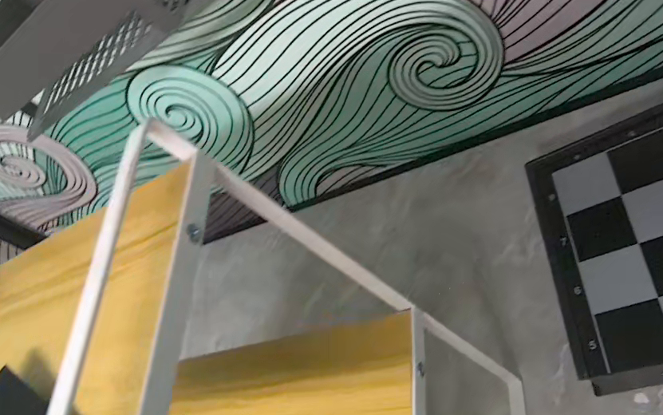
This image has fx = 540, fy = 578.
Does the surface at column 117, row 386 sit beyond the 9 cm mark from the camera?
Yes.
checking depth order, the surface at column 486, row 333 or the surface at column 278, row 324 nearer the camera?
surface at column 486, row 333
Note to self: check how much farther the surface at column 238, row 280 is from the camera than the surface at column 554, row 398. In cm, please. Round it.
28
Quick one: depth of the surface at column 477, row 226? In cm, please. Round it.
52
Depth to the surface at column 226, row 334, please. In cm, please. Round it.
66
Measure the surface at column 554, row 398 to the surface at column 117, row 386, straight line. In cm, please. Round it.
34
